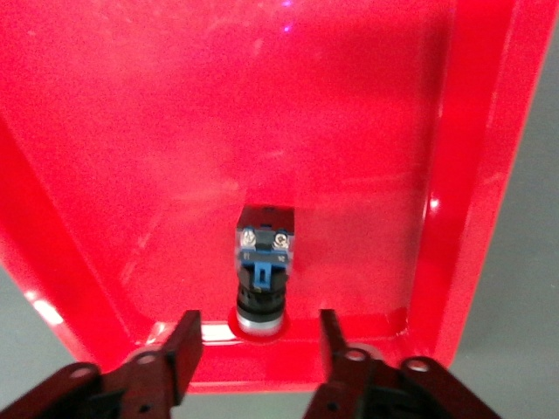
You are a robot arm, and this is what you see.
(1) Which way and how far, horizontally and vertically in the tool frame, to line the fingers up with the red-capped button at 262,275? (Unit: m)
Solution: 0.001 to the right and 0.031 up
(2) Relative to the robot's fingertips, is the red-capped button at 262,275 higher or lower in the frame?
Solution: higher
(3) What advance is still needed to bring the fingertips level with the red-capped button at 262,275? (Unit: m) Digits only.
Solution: 0.006
